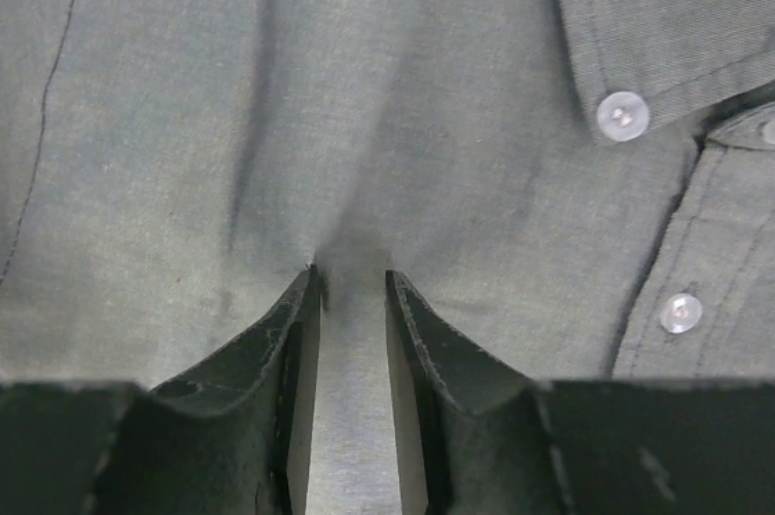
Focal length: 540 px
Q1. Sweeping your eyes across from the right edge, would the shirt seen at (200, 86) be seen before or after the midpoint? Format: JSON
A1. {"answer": "after"}

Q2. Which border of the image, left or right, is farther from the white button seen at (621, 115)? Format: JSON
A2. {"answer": "left"}

